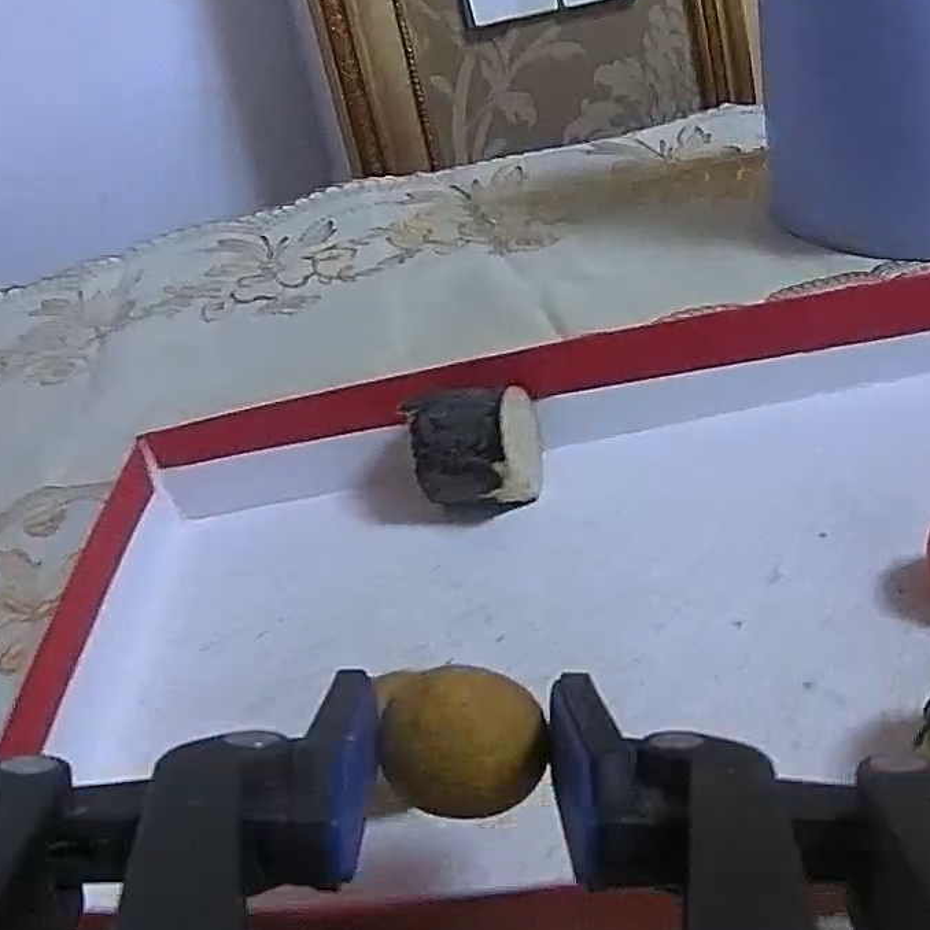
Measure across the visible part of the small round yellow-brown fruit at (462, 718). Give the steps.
Real size ~ 2.1 cm
Edges: (460, 665), (466, 818)
Apparent size = sqrt((466 - 460)**2 + (818 - 665)**2) = 153 px
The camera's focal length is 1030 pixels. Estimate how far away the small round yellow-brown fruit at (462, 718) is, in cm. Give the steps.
Distance = focal length * real size / apparent size = 1030 * 2.1 / 153 = 14.1 cm
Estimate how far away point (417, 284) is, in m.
0.481
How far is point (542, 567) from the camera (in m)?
0.281
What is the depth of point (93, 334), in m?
0.523
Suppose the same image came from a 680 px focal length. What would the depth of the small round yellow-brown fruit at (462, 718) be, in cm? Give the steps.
Distance = focal length * real size / apparent size = 680 * 2.1 / 153 = 9.3 cm
